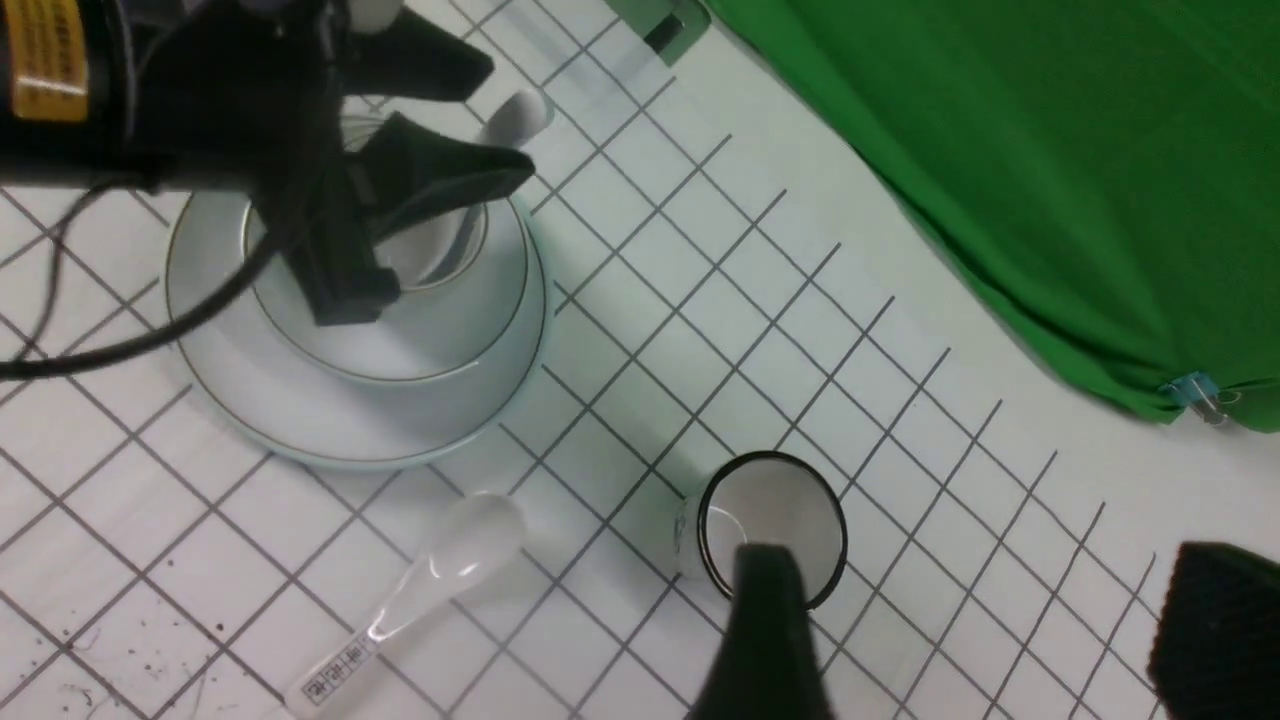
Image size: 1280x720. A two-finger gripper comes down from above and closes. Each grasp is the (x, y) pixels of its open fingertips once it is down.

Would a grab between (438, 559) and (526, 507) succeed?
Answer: No

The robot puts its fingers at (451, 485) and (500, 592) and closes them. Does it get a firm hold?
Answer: Yes

